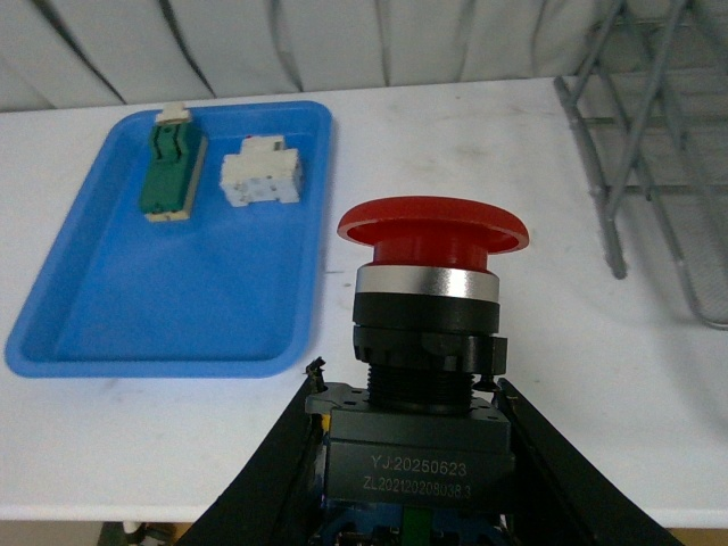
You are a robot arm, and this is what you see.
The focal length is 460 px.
[INFO] the spot at <134, 54> camera distance: 51.0 cm
[INFO] the button @ <431, 302> camera distance: 7.8 cm
[INFO] the spot at <69, 390> camera distance: 39.1 cm
[INFO] the spot at <354, 21> camera distance: 47.4 cm
[INFO] the spot at <50, 55> camera distance: 51.2 cm
[INFO] the spot at <209, 451> camera distance: 35.2 cm
